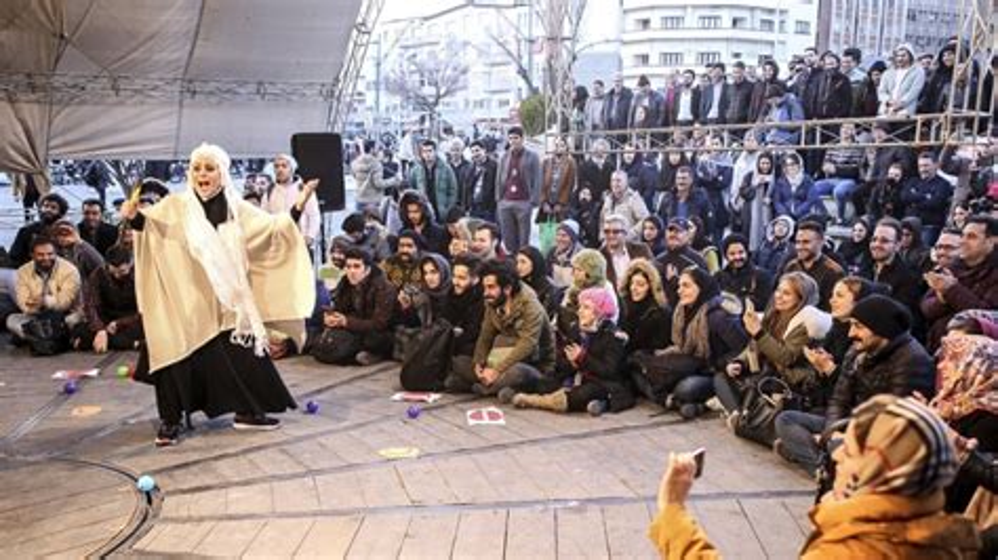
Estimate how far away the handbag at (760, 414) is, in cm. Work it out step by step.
Edge pixels: (779, 378), (744, 438)
Physical span ~ 35.6 cm
Span in the image = sqrt((779 - 744)**2 + (438 - 378)**2) = 69 px
Focal length ~ 950 px
Depth = focal length * physical span / span in the image = 950 * 35.6 / 69 = 490.1 cm
